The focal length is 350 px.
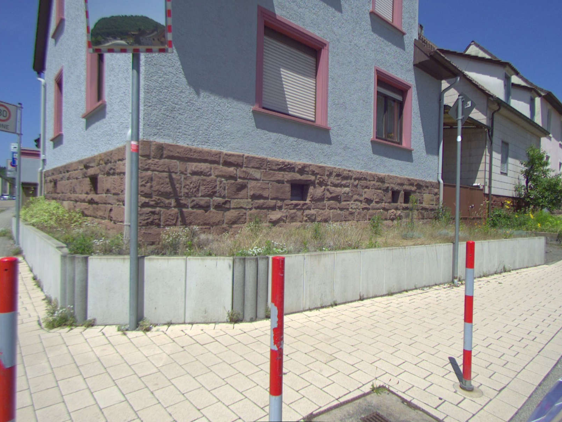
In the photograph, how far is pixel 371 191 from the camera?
8.19 metres

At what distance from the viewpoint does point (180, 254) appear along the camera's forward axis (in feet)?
13.6

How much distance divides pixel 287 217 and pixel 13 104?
634 cm

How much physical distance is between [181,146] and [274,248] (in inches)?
81.1

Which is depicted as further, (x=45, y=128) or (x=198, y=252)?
(x=45, y=128)

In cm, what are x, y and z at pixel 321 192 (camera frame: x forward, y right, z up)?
(703, 82, 36)

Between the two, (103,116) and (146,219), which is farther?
(103,116)

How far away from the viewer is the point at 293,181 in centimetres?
677

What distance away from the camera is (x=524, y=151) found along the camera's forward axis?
16.6m

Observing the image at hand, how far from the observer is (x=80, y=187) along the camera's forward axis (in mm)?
7253

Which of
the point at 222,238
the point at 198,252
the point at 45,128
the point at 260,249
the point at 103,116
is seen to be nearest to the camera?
the point at 198,252

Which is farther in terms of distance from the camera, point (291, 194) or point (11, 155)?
point (11, 155)

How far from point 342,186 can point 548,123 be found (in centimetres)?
1944

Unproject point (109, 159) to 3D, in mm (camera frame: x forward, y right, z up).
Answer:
(5740, -2800, 803)

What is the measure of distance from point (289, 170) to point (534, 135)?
17468 mm

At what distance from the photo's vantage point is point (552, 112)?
2086cm

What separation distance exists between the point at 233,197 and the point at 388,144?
15.9ft

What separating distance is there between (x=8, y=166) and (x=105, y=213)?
1965cm

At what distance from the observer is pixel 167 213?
4.93 meters

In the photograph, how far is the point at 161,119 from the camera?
4870 mm

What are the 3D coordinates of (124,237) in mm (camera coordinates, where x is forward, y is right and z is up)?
(4769, -2114, -344)

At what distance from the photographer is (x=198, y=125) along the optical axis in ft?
17.2

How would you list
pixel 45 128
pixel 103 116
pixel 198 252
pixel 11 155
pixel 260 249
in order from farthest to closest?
pixel 11 155 > pixel 45 128 > pixel 103 116 > pixel 260 249 > pixel 198 252
